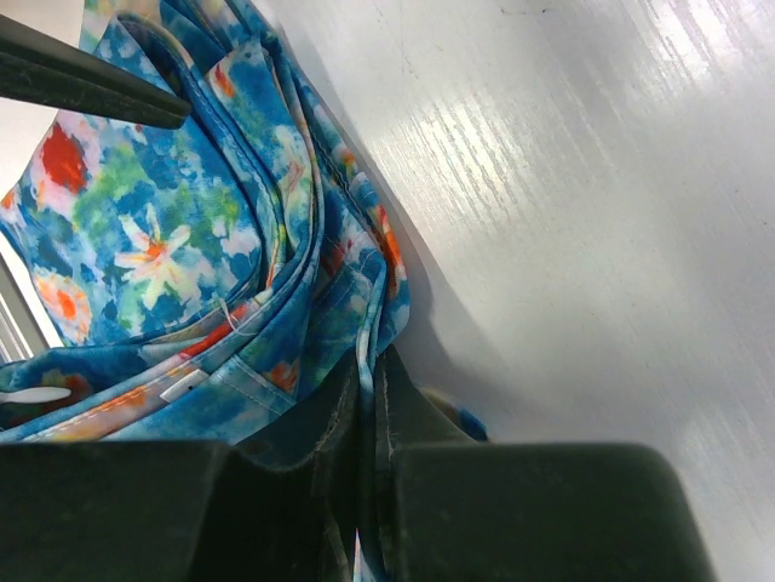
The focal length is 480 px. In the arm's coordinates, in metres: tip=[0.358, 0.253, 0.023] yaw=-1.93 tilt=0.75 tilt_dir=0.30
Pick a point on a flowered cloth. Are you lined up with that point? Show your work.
Flowered cloth: at (211, 257)
Spot straight below the gripper: (373, 356)
Error right in the picture ≈ -0.046 m
Error up in the picture ≈ 0.031 m
Picture right, in the arm's axes = (cos(yaw), sin(yaw)) = (cos(-1.93), sin(-1.93)) = (-0.352, -0.936)
Picture up, in the arm's axes = (-sin(yaw), cos(yaw)) = (0.936, -0.352)
Move = error right × picture right + error up × picture up = -0.046 × (-0.352, -0.936) + 0.031 × (0.936, -0.352) = (0.045, 0.032) m
Target = tip + move = (0.358, 0.253) + (0.045, 0.032) = (0.403, 0.285) m
Length of the move = √(0.045² + 0.032²) = 0.055 m
Lined up (within 0.02 m)? 0.055 ≥ 0.02, so no
